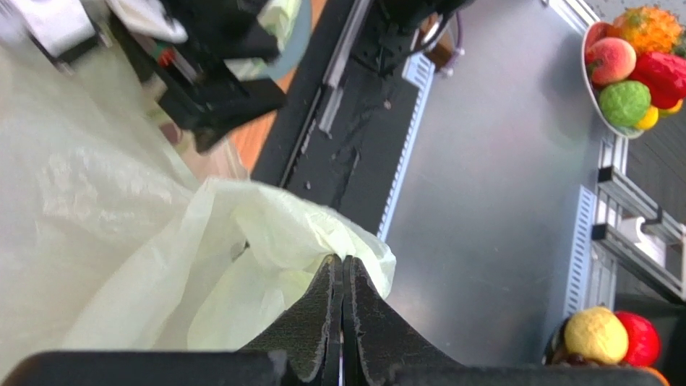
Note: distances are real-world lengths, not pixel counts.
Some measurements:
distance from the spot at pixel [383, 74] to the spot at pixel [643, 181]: 2488 mm
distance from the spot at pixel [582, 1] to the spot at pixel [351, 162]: 650 mm
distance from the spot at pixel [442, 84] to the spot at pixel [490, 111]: 93 mm
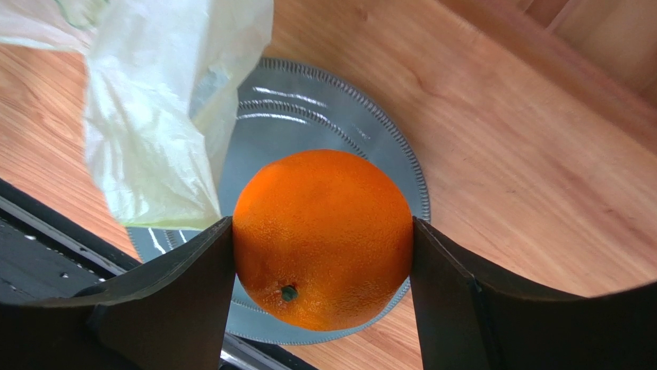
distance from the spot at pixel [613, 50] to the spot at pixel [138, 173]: 256 mm
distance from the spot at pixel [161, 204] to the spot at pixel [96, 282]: 231 mm
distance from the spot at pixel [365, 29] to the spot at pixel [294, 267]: 156 mm
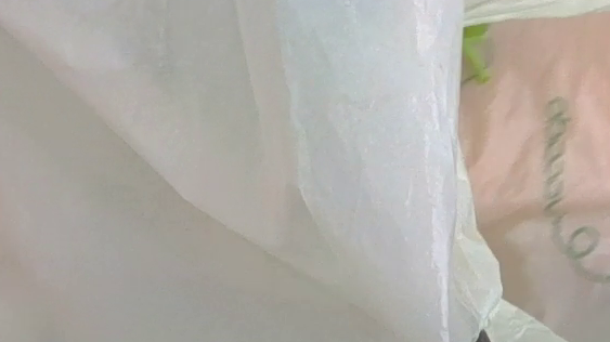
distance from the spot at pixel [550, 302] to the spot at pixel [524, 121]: 93 mm
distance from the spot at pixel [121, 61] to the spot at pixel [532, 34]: 187 mm
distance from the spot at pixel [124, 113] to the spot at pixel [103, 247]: 56 mm
